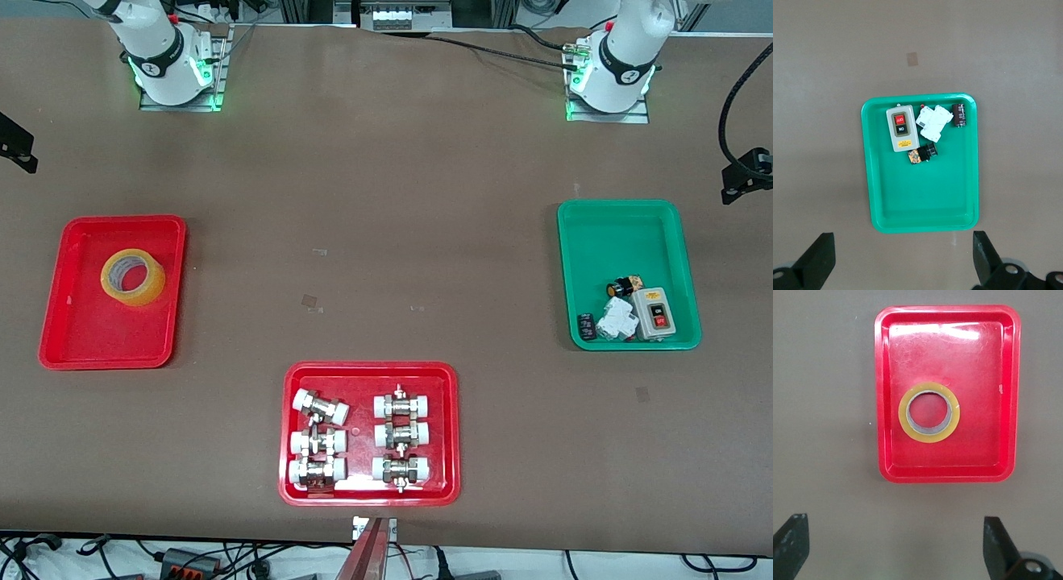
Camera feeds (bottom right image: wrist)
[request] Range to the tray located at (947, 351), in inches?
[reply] 22.5
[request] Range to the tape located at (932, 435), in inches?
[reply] 21.6
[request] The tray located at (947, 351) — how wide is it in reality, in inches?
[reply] 10.5
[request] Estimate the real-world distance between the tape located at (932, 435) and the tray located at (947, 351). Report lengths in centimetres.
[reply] 16.2
